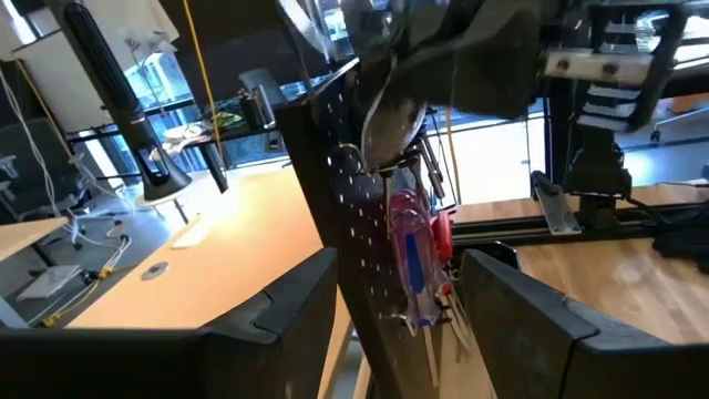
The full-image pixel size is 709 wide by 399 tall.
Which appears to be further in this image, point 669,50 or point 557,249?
point 557,249

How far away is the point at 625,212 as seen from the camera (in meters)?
0.671

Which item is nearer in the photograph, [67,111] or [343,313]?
[343,313]

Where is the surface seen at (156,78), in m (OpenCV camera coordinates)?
(-2.020, -1.256, 3.572)

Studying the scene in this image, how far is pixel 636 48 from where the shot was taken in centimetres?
16.0

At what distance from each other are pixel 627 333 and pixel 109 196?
14.170ft

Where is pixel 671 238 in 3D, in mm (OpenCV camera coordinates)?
(519, 59, 585)

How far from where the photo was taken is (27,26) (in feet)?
10.365

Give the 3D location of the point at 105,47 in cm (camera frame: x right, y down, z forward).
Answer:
(-110.8, -68.6, 155.9)

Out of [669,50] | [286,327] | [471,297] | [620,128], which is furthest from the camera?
[620,128]

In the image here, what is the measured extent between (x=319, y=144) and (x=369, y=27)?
0.117 metres

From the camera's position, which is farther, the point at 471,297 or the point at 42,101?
the point at 42,101

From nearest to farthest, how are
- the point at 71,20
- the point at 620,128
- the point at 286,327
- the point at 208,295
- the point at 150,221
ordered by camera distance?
the point at 286,327 < the point at 620,128 < the point at 208,295 < the point at 71,20 < the point at 150,221

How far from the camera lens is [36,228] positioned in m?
1.665

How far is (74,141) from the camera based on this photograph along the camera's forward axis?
3457 millimetres

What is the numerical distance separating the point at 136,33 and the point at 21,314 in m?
2.603

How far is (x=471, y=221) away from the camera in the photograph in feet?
2.612

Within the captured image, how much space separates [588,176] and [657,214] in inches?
6.21

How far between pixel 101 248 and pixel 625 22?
3.505m

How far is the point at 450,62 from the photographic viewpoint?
0.174 m

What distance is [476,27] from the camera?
179 mm

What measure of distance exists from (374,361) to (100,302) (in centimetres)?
94.2

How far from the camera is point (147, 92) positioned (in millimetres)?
3629
